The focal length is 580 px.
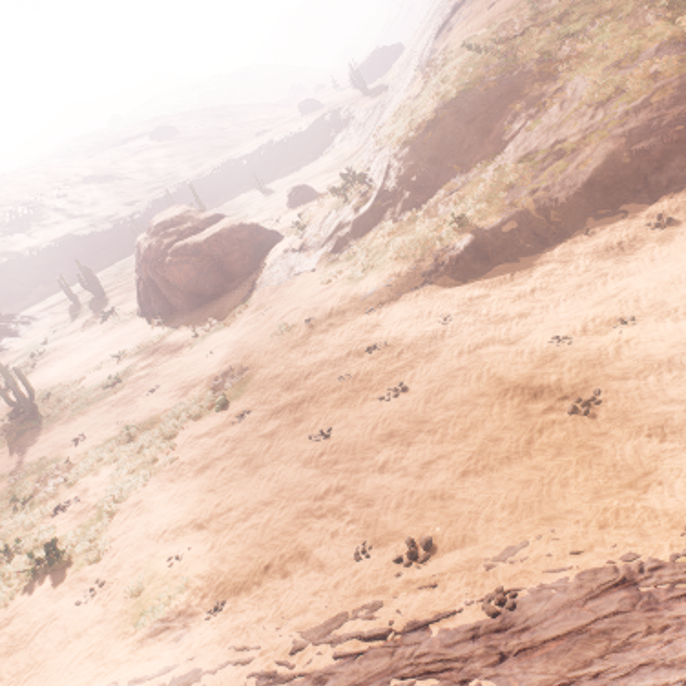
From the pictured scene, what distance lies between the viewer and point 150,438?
19576mm

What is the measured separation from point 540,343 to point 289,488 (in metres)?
6.87

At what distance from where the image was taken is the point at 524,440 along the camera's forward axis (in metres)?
11.7

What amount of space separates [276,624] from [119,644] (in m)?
3.78

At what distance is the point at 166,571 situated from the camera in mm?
13399

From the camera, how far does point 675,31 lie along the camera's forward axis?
1863cm

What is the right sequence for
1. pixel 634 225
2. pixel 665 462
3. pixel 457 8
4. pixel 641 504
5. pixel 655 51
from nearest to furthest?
pixel 641 504 < pixel 665 462 < pixel 634 225 < pixel 655 51 < pixel 457 8

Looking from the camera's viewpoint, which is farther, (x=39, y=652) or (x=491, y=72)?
(x=491, y=72)

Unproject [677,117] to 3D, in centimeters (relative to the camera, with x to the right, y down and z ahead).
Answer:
(1020, -689, 1696)

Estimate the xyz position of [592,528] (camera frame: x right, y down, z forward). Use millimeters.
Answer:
(3663, 2649, 8986)

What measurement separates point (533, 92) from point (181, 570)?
64.4 feet

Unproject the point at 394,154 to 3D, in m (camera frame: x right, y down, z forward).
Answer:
(2.23, -8.11, 24.02)

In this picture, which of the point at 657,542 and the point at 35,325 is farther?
the point at 35,325

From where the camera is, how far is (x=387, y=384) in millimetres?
15798

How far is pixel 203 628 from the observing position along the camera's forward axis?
11.2m

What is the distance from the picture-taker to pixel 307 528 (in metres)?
12.5

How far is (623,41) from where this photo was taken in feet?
66.0

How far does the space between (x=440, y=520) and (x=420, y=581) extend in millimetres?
1522

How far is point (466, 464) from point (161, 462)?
32.7 ft

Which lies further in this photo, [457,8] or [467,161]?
[457,8]

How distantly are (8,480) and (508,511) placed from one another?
1880cm

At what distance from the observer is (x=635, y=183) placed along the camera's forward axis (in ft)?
56.3

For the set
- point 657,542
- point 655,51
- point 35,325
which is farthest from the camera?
point 35,325
